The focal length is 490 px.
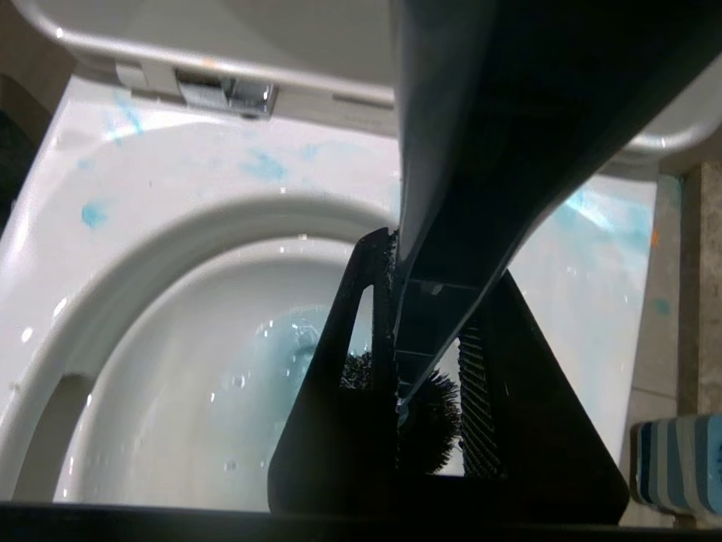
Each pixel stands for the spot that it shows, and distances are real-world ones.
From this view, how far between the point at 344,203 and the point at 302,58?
0.089m

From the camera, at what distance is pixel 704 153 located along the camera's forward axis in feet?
2.378

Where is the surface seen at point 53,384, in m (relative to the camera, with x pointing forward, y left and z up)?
(0.284, 0.178, -0.066)

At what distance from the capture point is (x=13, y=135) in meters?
0.510

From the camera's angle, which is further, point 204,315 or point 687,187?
point 687,187

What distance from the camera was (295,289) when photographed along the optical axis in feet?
1.208

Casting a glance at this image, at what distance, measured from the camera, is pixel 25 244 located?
0.952ft

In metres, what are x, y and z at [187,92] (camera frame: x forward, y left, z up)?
(0.314, 0.111, 0.115)

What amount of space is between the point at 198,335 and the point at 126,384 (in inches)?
2.24

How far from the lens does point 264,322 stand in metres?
0.371

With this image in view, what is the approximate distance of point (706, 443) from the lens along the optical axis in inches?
19.46

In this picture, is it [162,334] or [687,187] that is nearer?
[162,334]

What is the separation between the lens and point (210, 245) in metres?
0.335

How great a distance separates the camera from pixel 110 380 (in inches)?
13.03

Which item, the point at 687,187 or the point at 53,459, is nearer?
the point at 53,459

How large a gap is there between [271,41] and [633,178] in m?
0.244

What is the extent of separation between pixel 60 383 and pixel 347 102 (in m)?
0.244

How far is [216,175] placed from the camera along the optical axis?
311 millimetres

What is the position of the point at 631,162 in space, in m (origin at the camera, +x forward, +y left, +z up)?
(0.303, -0.173, 0.070)

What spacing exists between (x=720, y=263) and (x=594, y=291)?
54.0 centimetres

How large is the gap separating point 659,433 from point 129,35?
677 mm

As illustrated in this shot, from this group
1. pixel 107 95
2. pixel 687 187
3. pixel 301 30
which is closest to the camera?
pixel 301 30

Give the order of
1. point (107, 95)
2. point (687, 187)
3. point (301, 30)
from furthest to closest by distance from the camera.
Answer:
point (687, 187) > point (107, 95) > point (301, 30)
